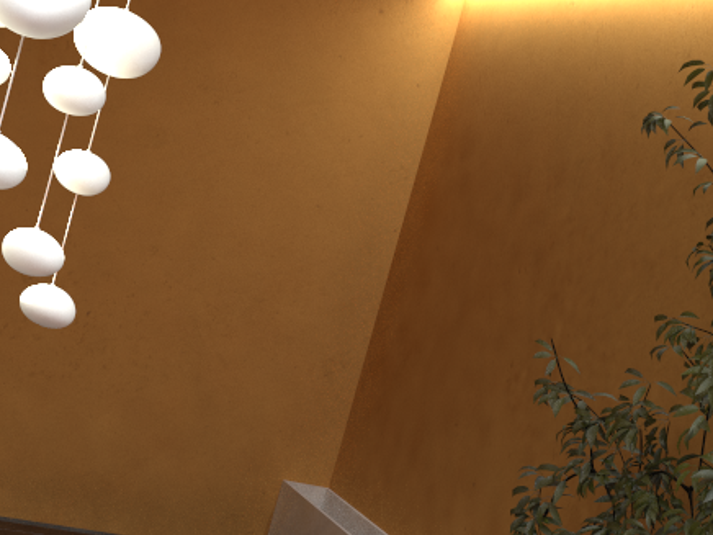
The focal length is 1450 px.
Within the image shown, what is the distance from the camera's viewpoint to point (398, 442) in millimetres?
6772

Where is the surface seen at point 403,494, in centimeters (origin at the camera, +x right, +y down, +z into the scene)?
(21, 104, 660)

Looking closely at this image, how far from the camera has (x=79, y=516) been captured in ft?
22.8

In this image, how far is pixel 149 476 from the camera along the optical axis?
23.1 feet

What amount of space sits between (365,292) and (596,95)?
6.25 feet

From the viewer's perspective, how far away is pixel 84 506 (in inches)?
274

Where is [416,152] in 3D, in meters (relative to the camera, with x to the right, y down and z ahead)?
(0.30, -0.57, 7.31)

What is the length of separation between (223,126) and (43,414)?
1567mm

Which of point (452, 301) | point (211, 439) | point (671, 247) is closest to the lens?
point (671, 247)

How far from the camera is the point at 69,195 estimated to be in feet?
22.1

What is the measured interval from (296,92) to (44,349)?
1.68m

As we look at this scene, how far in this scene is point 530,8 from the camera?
6.60 meters

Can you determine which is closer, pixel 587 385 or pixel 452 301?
pixel 587 385

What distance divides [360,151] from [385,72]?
1.32 ft

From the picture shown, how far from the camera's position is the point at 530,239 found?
6.08 meters

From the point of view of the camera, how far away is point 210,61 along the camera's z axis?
689cm

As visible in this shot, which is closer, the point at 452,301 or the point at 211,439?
the point at 452,301

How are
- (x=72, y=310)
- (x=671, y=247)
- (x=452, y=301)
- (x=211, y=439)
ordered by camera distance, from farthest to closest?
(x=211, y=439) > (x=452, y=301) > (x=671, y=247) > (x=72, y=310)

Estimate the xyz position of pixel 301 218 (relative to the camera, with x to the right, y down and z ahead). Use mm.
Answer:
(-261, -237, 7143)

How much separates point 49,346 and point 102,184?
16.0 ft

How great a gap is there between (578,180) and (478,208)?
839mm

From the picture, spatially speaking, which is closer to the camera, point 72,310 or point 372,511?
point 72,310

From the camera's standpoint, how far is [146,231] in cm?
689
